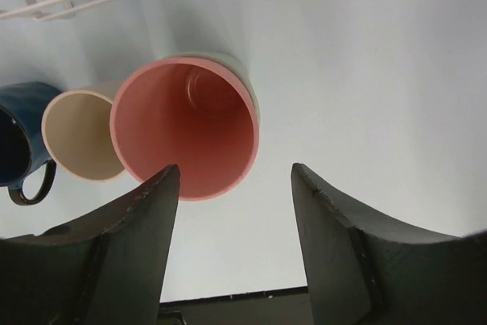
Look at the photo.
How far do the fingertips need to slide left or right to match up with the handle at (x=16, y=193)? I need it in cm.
Left by 21.6 centimetres.
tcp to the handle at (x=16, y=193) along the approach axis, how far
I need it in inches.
2.7 inches.
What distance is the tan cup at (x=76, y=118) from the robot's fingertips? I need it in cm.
19.8 centimetres.
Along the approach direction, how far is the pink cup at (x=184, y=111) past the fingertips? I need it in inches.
4.6 inches.
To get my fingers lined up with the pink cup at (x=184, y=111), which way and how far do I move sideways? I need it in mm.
Left by 47 millimetres.
